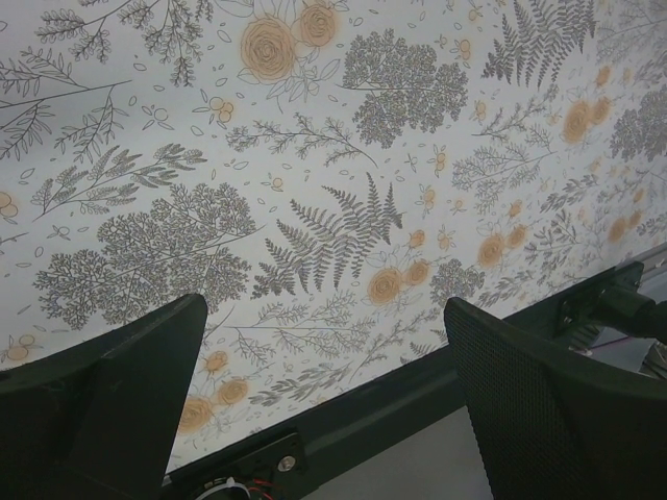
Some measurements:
Of pixel (353, 97) and pixel (273, 376), which is a longer way from the camera? Answer: pixel (273, 376)
Is it the case that pixel (126, 400) is closer to the camera than pixel (413, 206)? Answer: yes
Could you estimate how far pixel (560, 135) is from the camera, in millimetres? Answer: approx. 450 millimetres
Distance of pixel (337, 124) from the lens, in millimetres? Answer: approx. 321 millimetres
Camera distance of pixel (418, 289), in millimetres? Answer: approx. 433 millimetres
